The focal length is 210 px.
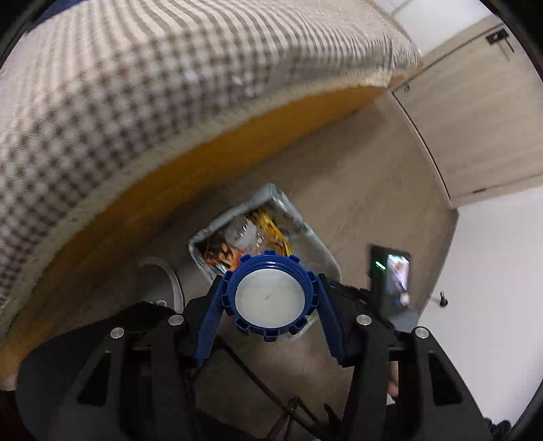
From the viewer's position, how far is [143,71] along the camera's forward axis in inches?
3.35

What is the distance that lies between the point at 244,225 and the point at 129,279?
0.334 metres

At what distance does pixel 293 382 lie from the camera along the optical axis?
538mm

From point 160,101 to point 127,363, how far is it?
14.9 centimetres

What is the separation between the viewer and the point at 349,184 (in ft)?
2.254

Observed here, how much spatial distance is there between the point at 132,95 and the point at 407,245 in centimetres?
98.7

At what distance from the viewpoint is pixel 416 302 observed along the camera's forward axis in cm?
77.9

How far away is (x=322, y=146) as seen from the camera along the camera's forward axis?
0.670m

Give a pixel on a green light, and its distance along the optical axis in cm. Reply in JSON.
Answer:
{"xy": [379, 264], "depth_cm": 20.8}

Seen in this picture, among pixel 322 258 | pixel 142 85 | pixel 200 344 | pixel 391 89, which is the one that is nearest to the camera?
pixel 200 344

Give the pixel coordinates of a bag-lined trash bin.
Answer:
[300,221]

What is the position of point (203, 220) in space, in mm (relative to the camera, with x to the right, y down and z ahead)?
(-175, -19, 525)

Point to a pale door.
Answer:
(474, 118)

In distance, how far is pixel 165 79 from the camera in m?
0.099

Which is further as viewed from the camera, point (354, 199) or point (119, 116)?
point (354, 199)

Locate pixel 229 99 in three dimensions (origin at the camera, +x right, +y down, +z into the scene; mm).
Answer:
(-38, -118, 164)

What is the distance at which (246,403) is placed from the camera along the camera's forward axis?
486 mm

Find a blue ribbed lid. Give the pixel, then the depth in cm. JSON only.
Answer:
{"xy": [268, 298], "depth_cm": 11.4}

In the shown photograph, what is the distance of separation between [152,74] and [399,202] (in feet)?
3.141

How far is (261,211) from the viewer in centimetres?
46.4

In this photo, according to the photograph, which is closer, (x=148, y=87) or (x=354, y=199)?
(x=148, y=87)
